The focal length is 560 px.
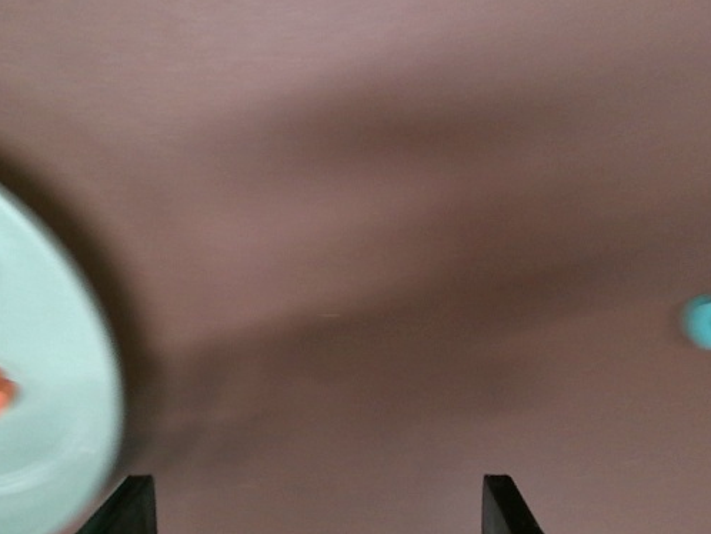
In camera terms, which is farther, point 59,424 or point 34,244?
point 59,424

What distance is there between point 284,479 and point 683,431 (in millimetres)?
177

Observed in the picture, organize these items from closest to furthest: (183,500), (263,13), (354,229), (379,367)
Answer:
1. (263,13)
2. (354,229)
3. (379,367)
4. (183,500)

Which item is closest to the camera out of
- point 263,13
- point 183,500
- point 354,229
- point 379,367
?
point 263,13

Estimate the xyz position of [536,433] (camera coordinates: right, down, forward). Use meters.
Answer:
(0.079, 0.073, 0.239)

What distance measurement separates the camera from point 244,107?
194 mm

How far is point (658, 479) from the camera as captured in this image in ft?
0.809

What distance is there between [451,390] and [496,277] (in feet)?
0.175

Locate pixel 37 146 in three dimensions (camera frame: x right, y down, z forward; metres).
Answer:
(-0.115, -0.044, 0.200)

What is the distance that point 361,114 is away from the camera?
0.635 ft

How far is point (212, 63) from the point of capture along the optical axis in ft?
0.619

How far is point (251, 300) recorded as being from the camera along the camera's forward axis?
0.721 ft

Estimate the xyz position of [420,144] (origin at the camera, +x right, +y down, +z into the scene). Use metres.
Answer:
(0.023, -0.043, 0.197)

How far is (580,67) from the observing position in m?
0.186

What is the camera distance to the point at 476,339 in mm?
224

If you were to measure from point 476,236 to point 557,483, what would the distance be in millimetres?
126

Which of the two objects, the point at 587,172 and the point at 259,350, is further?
the point at 259,350

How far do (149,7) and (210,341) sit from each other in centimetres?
12.5

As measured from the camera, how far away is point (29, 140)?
199mm

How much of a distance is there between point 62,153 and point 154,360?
0.292 feet

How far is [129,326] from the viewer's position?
22.5 cm

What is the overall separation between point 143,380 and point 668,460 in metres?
0.233

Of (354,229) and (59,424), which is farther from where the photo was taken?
(59,424)
